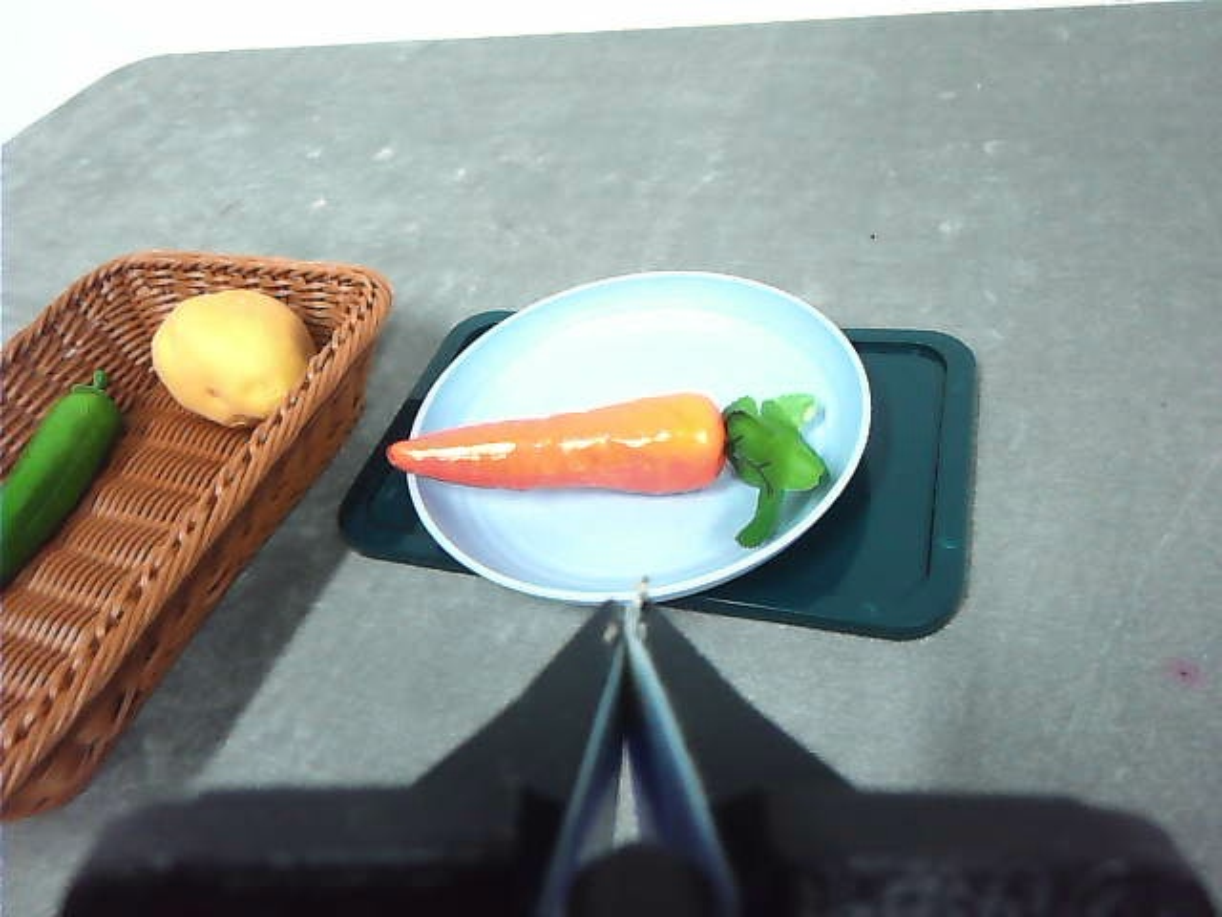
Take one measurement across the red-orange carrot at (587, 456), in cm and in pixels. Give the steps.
Actual span: about 12.4 cm
Edge pixels: (428, 479), (726, 436)
Span in pixels = sqrt((726 - 428)^2 + (479 - 436)^2) = 301 px
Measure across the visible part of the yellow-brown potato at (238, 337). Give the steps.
Actual span: about 6.4 cm
Edge pixels: (200, 414), (261, 293)
Span in pixels = sqrt((261 - 200)^2 + (414 - 293)^2) = 136 px
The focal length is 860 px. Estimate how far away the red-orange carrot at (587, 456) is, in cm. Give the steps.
Depth = focal length * actual span / span in pixels = 860 * 12.4 / 301 = 35.4 cm
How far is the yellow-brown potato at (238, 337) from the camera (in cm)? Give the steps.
Depth = focal length * actual span / span in pixels = 860 * 6.4 / 136 = 40.5 cm
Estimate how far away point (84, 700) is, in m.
0.279
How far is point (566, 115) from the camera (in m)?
0.649
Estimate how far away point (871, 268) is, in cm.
45.9
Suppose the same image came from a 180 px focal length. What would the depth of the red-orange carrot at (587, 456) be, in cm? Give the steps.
Depth = focal length * actual span / span in pixels = 180 * 12.4 / 301 = 7.4 cm
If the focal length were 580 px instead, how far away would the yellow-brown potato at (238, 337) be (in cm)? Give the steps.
Depth = focal length * actual span / span in pixels = 580 * 6.4 / 136 = 27.3 cm
